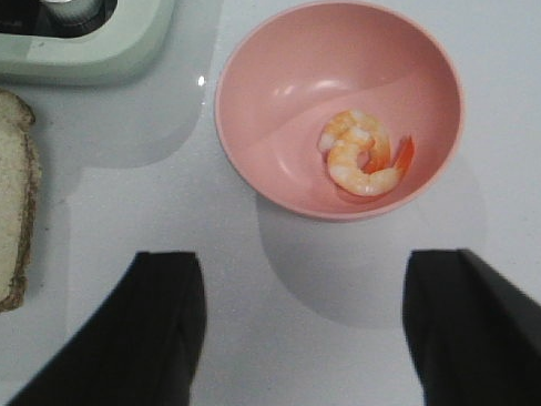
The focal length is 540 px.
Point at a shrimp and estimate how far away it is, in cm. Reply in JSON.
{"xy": [355, 141], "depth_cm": 32.7}
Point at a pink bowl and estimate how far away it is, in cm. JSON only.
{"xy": [318, 60], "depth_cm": 35.0}
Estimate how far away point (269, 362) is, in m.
0.30
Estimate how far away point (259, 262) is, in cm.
32.4
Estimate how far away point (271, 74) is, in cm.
34.0
